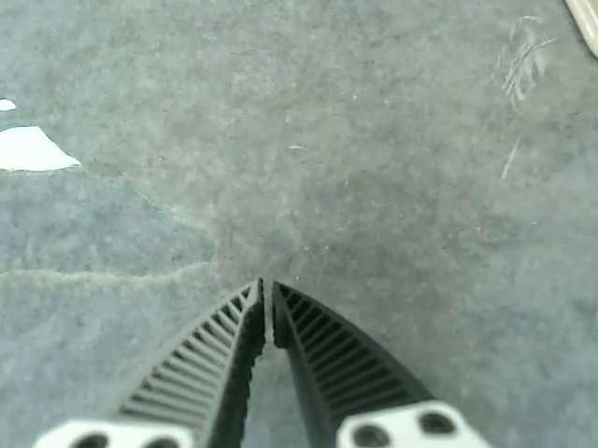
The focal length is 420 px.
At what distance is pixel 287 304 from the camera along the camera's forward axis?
0.122 metres

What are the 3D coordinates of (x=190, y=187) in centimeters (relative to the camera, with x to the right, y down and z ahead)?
(-3.6, -1.2, 15.3)

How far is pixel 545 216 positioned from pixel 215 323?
0.123 metres

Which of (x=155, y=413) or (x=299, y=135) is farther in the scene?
(x=299, y=135)

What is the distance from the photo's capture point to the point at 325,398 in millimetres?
89

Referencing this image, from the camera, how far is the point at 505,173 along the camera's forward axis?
157 millimetres

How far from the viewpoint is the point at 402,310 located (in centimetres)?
14.7

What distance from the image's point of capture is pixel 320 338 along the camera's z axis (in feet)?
0.351

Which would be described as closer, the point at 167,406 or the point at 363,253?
the point at 167,406

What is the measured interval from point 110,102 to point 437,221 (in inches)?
5.07

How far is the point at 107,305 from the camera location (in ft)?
0.470

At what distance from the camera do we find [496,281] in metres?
0.148

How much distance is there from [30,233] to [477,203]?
0.525 ft

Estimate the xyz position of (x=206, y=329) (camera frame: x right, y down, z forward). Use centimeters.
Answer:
(-2.2, 2.9, 11.2)

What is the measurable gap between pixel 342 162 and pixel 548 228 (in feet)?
0.253

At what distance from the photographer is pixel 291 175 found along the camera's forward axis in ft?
0.513
